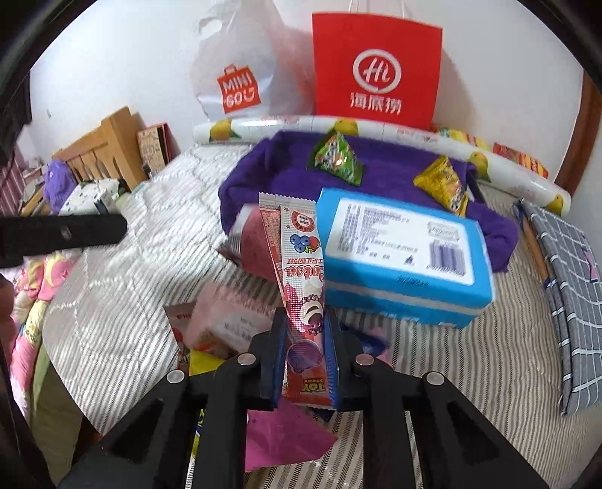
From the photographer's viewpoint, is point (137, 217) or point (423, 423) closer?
point (423, 423)

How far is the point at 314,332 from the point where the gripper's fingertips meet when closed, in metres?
0.024

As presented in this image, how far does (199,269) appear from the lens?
0.745ft

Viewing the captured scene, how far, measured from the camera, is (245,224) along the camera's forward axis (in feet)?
0.612

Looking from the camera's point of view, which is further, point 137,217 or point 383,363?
point 137,217

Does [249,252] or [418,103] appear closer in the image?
[249,252]

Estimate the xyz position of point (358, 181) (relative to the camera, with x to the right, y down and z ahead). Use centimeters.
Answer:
(7.3, -10.4, 30.6)

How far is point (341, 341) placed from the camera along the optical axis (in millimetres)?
89

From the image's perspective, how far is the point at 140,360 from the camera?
159 millimetres

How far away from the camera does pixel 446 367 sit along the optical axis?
15.0 centimetres

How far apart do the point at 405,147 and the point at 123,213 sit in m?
0.500

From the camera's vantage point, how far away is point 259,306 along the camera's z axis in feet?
0.488

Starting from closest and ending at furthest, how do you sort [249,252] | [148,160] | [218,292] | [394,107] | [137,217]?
[218,292], [249,252], [137,217], [394,107], [148,160]

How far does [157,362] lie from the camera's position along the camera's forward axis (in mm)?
160

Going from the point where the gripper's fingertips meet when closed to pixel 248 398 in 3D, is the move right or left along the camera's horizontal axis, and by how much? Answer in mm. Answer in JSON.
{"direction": "left", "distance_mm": 20}

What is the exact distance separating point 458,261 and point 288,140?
1.102ft

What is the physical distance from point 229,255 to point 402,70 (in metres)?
0.401

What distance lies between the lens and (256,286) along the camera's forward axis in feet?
0.696

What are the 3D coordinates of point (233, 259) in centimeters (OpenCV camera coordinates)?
(-6.4, 0.3, 19.6)

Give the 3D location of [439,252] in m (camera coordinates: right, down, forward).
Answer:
(0.101, -0.003, 0.155)

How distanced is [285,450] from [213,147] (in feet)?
1.692

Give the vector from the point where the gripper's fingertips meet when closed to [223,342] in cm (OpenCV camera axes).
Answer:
(-5.3, 1.8, 0.4)

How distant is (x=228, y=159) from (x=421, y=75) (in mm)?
387

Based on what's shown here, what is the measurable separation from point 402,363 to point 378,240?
9.9 cm

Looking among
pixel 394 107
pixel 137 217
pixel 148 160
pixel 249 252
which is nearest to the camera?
pixel 249 252

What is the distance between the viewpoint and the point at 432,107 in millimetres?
310

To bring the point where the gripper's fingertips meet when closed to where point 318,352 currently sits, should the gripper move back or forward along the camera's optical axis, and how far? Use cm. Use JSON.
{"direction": "back", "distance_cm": 2.6}
